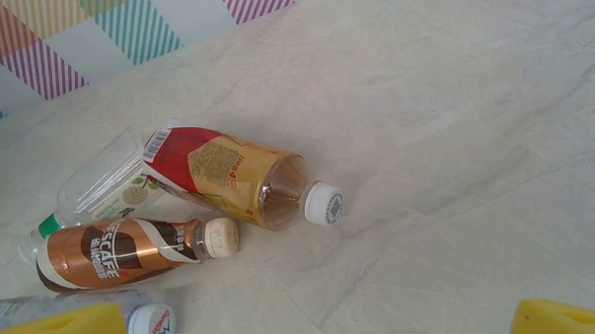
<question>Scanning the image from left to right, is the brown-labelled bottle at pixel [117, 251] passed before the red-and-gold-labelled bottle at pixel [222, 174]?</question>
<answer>yes</answer>
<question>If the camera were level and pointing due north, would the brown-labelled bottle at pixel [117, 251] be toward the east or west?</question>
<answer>west</answer>
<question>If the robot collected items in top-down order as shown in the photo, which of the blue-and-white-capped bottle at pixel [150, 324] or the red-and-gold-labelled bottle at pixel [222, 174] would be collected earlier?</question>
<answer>the red-and-gold-labelled bottle</answer>
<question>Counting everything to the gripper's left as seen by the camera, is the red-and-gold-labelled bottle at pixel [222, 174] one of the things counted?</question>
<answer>yes</answer>
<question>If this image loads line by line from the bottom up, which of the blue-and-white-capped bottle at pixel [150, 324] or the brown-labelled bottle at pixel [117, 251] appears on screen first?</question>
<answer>the blue-and-white-capped bottle</answer>
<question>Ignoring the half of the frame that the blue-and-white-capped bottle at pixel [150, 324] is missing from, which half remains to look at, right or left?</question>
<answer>left</answer>
